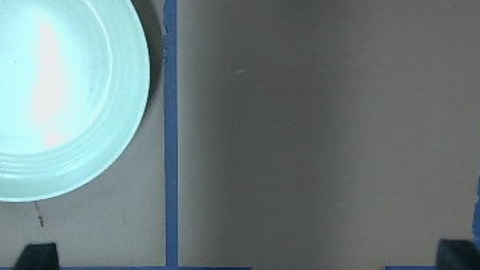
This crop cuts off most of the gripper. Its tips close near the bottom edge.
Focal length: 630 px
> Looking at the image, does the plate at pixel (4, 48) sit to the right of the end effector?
No.
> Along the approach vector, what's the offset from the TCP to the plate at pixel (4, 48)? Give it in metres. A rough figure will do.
0.29 metres ahead.
